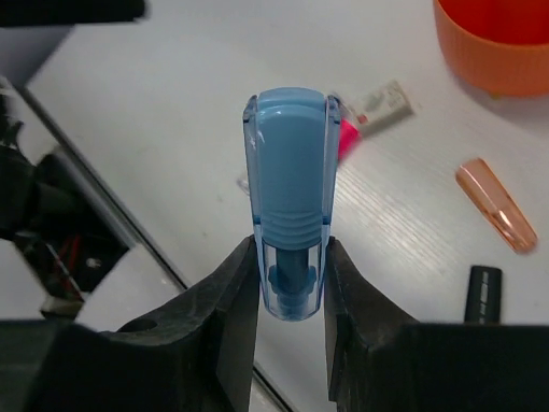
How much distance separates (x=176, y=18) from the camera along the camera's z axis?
552 mm

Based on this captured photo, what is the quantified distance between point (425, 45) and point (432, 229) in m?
0.185

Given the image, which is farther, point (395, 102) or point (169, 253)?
point (169, 253)

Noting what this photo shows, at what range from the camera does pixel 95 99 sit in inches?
22.61

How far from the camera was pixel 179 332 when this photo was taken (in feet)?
0.233

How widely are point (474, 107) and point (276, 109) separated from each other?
0.315 m

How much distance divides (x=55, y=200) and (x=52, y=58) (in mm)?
275

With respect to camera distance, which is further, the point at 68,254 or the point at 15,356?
the point at 68,254

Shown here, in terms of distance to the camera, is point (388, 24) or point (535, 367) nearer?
point (535, 367)

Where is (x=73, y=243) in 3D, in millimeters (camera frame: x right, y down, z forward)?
(-230, 43, 504)

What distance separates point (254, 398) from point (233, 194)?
19.7 centimetres

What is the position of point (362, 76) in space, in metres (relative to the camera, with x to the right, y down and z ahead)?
(0.089, -0.131, 0.420)

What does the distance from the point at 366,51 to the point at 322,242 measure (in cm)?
34.4

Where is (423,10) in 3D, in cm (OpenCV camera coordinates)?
(15.1, -19.9, 41.1)

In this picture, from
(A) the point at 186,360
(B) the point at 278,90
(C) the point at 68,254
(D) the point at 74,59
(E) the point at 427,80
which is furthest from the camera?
(D) the point at 74,59

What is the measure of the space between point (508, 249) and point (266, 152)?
0.936 feet

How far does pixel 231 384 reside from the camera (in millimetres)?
94

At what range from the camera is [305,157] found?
11.9 centimetres

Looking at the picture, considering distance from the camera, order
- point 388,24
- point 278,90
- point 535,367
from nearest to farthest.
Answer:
1. point 535,367
2. point 278,90
3. point 388,24

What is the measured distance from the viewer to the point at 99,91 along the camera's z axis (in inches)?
22.61

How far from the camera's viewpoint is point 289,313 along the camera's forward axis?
15.5 cm

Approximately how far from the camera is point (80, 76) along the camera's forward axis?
0.600m

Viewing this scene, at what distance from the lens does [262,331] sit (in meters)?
0.395
